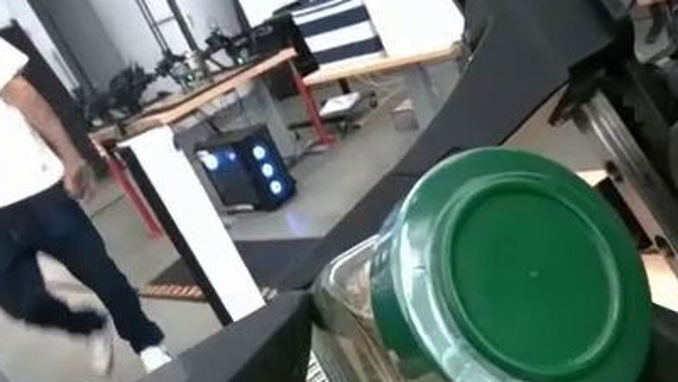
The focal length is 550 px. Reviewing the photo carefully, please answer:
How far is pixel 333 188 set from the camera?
136.88 inches

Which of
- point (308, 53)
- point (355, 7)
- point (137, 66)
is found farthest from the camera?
point (137, 66)

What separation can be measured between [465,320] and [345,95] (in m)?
4.24

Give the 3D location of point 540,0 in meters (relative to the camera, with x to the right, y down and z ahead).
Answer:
(0.039, -0.037, 0.104)

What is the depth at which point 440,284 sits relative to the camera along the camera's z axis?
0.07 m

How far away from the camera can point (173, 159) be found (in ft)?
5.77

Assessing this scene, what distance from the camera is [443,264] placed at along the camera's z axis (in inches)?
2.85

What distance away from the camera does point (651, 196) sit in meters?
0.12

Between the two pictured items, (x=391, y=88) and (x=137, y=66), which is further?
(x=391, y=88)

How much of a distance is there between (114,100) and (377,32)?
2.14m

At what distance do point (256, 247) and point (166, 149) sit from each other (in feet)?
4.69

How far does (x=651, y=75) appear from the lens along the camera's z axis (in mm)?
107

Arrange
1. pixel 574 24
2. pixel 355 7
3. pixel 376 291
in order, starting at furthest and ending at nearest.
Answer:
pixel 355 7 > pixel 574 24 > pixel 376 291

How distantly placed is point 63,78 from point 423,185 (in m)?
4.53

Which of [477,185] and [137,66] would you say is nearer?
[477,185]

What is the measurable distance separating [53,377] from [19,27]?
9.529 ft

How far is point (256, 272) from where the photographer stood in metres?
2.81

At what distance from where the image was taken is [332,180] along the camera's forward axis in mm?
3621

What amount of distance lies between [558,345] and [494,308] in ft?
0.03

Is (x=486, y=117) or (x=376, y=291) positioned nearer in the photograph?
(x=376, y=291)

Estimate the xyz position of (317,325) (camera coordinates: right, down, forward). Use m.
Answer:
(-0.004, 0.025, 0.103)

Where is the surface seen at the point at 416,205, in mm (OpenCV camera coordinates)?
(11, 2, 76)

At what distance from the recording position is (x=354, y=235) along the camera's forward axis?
108 mm
